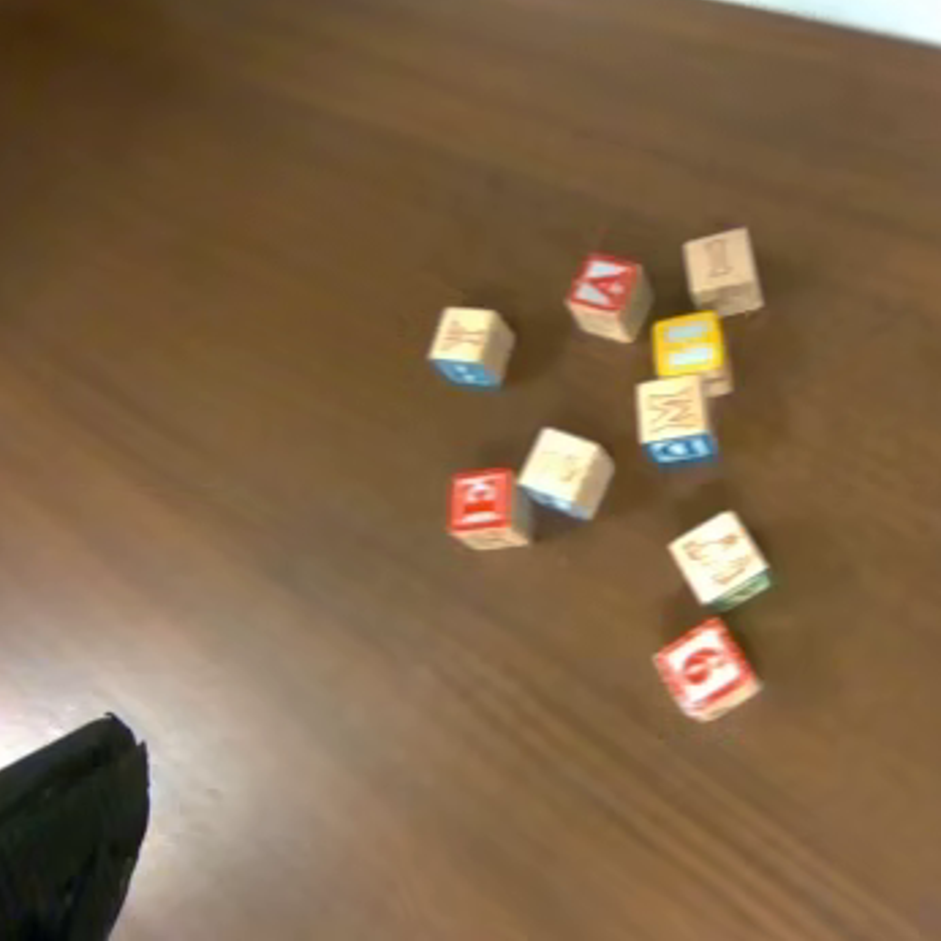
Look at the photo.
Operator: how far is the pale block at 719,257 off the gripper centerline, left or right?
Robot: Right by 0.072 m
Operator: how far is the yellow-faced cube at 689,333 off the gripper centerline, left or right?
Robot: Right by 0.057 m
Operator: How much does the wrist need to advance for the fingertips to be even with the pale block at 719,257?
Robot: Approx. 0.353 m
Operator: How far should I advance the hand so its fingertips are level with the yellow-faced cube at 689,333?
Robot: Approx. 0.328 m
